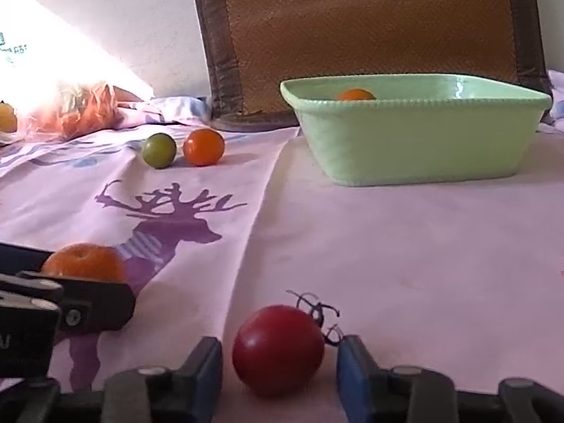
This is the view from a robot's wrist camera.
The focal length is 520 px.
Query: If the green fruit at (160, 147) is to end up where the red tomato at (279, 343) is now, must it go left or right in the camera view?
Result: Right.
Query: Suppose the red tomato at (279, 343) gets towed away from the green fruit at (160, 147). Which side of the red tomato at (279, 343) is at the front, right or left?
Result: Right.
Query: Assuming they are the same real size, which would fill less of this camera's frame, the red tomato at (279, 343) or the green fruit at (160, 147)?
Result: The green fruit.
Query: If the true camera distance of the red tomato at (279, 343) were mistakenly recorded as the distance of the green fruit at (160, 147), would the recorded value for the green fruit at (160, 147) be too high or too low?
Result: Too low.
